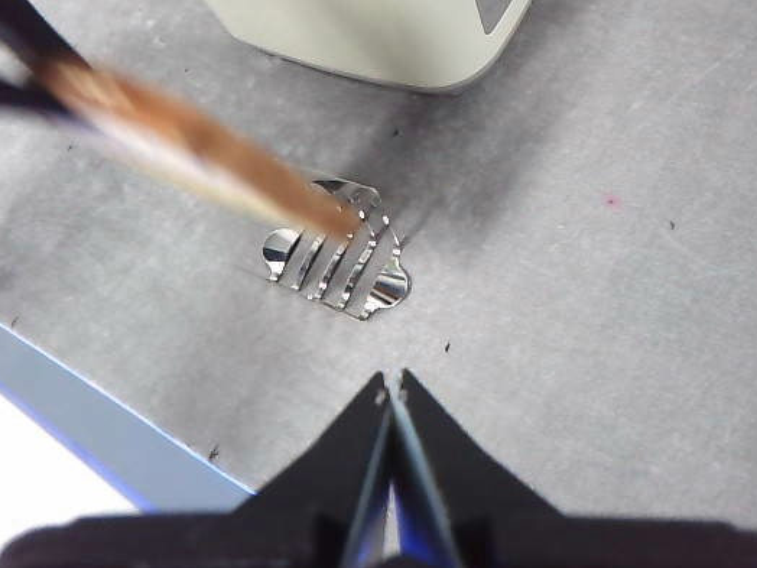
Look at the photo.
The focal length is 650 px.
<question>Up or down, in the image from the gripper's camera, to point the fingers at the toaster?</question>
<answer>up</answer>
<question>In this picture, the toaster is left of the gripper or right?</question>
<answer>right</answer>
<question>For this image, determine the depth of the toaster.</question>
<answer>36.8 cm</answer>
